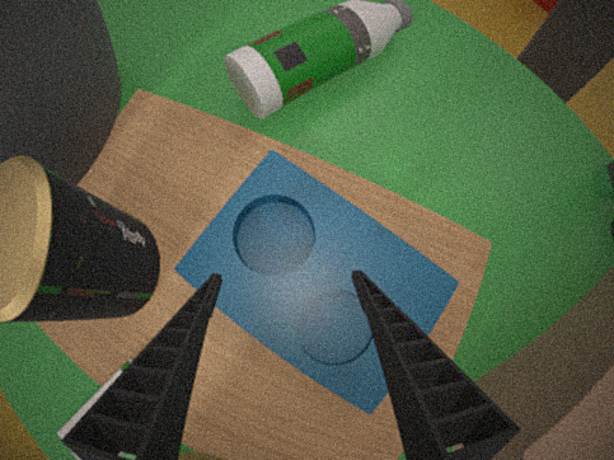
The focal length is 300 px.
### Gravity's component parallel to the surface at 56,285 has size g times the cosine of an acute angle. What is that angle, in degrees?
about 0°

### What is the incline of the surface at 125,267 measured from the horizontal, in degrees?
about 90°

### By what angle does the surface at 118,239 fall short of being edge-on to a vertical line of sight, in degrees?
about 0°

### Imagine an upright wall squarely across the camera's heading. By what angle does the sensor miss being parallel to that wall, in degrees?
about 78°

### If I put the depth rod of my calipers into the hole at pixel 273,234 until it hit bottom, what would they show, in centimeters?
about 1.6 cm

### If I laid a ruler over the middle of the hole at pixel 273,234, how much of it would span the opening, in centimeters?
about 4.8 cm

